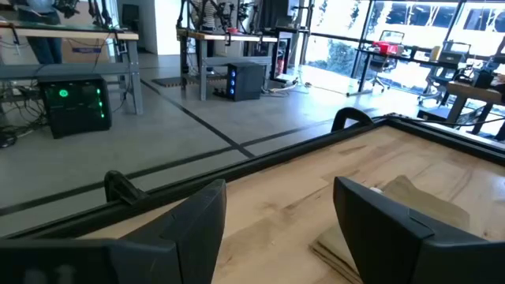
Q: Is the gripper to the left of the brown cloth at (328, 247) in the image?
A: yep
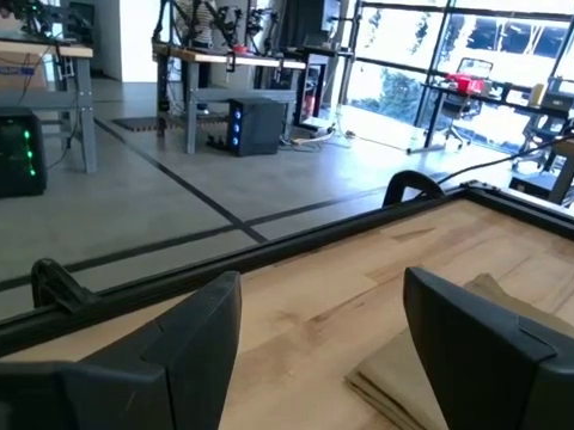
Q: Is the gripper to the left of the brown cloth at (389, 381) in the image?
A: yep
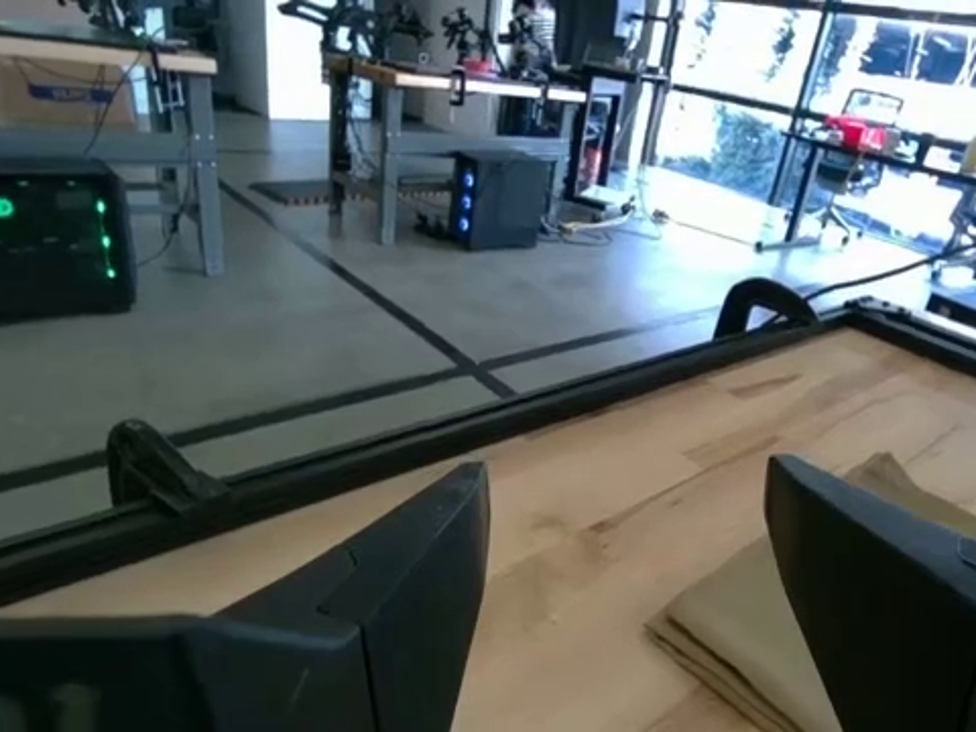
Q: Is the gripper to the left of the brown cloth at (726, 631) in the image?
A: yep
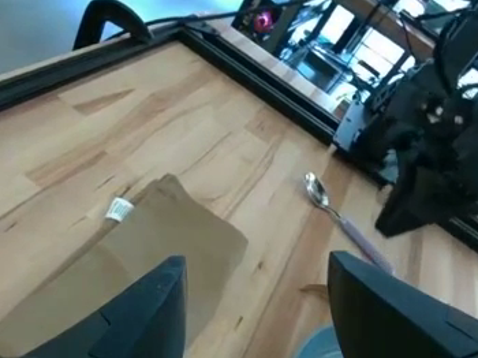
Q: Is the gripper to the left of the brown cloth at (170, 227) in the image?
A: nope
